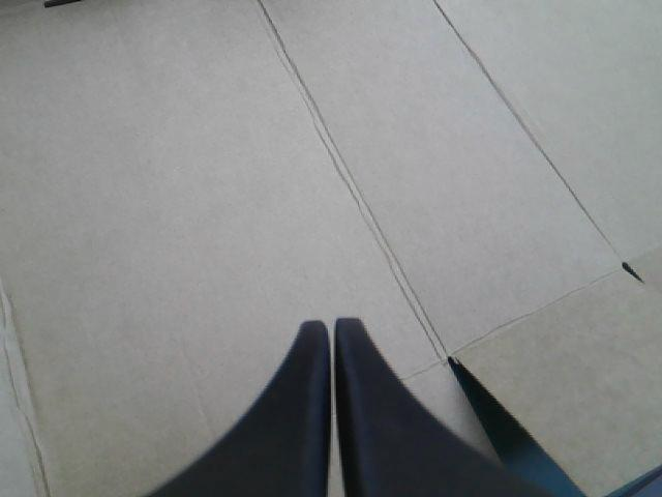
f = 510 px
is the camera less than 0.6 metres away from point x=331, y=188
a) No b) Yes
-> b
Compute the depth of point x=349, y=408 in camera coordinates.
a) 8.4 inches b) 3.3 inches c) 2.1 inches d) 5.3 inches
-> b
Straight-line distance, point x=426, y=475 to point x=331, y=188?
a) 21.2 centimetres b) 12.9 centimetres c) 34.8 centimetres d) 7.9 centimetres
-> a
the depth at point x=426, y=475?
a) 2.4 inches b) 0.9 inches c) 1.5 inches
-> a
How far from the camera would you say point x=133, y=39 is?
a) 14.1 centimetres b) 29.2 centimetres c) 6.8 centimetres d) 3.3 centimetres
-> b
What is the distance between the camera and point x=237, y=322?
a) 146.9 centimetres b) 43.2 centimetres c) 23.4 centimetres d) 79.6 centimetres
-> c
